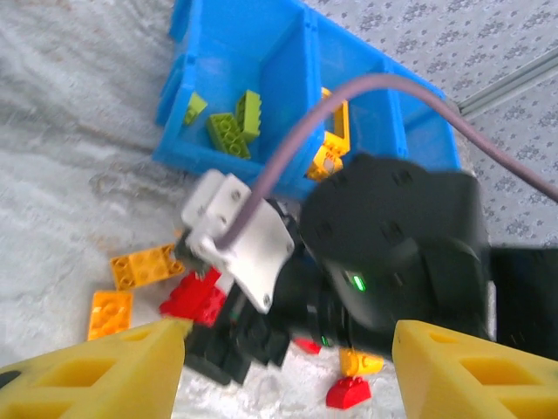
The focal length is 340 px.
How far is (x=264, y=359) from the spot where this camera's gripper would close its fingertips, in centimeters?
14.5

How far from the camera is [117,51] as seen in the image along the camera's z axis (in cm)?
39.6

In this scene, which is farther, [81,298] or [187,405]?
[187,405]

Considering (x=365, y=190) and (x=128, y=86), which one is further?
(x=128, y=86)

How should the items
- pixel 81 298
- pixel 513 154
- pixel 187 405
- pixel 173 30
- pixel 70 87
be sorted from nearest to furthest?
pixel 81 298
pixel 187 405
pixel 70 87
pixel 173 30
pixel 513 154

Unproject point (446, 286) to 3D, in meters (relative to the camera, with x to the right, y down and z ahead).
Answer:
(0.064, 0.030, 0.133)

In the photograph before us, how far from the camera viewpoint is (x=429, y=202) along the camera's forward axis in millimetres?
125

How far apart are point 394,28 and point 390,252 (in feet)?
2.450

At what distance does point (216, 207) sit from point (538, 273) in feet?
0.531

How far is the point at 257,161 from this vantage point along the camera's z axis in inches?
17.59

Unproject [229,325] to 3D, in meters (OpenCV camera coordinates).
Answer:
(-0.033, 0.070, 0.208)

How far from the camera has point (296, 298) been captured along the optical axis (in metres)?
0.209

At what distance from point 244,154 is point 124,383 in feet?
1.230

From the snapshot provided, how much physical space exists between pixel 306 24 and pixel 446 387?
0.456 meters

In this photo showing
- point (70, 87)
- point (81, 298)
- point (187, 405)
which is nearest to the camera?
point (81, 298)

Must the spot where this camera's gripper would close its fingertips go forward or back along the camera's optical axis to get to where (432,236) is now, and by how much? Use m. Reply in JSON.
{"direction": "forward", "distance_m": 0.023}

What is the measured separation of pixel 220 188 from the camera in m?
0.196

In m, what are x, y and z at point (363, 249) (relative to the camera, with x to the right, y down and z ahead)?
(0.029, 0.014, 0.124)

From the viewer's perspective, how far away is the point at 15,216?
0.293m

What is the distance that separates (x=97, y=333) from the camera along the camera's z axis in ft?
0.930

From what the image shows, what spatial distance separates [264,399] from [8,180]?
32.8 centimetres

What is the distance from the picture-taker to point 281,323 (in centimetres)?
22.1

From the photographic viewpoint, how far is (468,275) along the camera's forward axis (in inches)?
4.84

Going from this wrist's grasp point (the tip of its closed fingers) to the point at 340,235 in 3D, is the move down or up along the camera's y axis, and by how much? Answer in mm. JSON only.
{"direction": "up", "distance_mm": 25}

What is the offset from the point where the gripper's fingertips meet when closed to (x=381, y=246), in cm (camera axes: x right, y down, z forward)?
(3.4, -2.2, 2.9)

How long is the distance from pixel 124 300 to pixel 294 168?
0.720 feet

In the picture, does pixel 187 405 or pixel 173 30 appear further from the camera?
pixel 173 30
